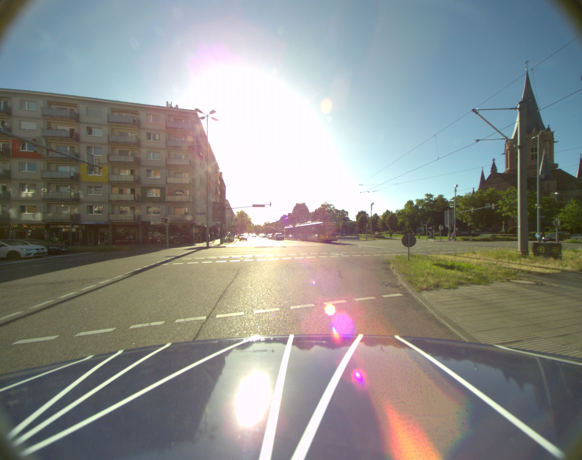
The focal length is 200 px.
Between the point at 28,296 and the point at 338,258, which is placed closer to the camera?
the point at 28,296

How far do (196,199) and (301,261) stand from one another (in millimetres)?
27587

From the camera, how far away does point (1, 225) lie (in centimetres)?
2701

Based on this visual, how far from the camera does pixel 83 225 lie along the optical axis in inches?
1145

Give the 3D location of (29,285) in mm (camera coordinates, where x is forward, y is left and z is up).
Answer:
(7165, 9204, -1870)

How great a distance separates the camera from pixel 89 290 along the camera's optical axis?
6.33 meters

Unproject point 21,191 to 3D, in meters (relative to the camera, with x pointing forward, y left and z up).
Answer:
(27.36, 36.28, 5.51)

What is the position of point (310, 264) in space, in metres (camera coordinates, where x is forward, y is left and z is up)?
(9.79, -0.88, -1.52)

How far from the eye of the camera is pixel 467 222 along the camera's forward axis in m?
69.4

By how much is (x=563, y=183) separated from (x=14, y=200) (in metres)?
141

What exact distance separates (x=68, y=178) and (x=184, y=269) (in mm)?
32532

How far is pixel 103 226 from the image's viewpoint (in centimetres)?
3163

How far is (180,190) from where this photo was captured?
32.5 m

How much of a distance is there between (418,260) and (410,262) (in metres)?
0.94

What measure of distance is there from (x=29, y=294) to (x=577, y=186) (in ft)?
408

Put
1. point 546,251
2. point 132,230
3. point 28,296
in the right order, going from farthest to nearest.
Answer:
point 132,230 > point 546,251 > point 28,296

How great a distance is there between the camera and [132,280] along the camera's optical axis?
750 centimetres

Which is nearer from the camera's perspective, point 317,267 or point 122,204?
point 317,267

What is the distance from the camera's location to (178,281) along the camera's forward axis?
7240 millimetres

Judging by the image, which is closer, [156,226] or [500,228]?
[156,226]

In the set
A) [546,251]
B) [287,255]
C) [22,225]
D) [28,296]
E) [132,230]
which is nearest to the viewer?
[28,296]

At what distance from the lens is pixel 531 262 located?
844 centimetres

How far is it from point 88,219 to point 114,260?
78.4ft
